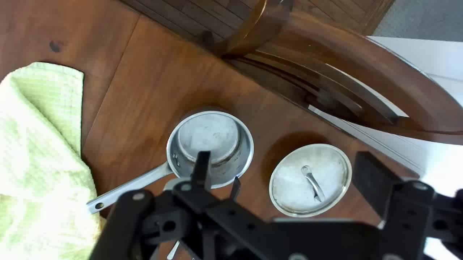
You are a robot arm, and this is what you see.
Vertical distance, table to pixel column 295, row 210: 0.031m.
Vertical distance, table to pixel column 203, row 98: 0.000m.
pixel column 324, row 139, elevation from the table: 0.000m.
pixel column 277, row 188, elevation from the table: 0.028m.
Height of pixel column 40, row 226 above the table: 0.016m.
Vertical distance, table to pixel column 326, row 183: 0.028m.
